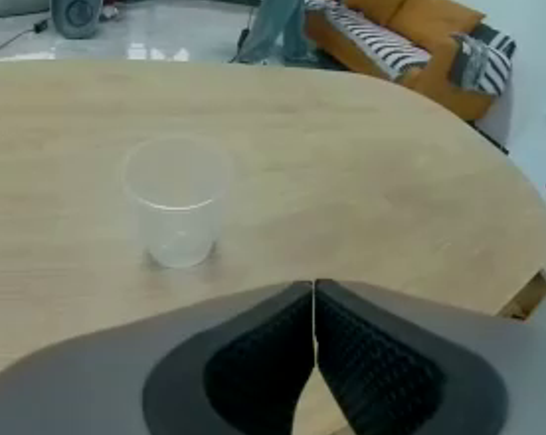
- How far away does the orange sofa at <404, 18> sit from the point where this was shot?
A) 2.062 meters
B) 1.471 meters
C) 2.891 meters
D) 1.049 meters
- B
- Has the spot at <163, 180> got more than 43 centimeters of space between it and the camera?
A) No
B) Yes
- A
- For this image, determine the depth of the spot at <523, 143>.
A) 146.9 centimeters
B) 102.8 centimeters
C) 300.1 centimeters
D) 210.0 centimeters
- B
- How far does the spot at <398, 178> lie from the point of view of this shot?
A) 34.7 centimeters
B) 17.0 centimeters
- A
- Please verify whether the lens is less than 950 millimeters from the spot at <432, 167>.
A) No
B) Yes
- B
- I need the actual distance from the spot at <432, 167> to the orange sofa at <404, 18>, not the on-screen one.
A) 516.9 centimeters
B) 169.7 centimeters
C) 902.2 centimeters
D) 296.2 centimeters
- B
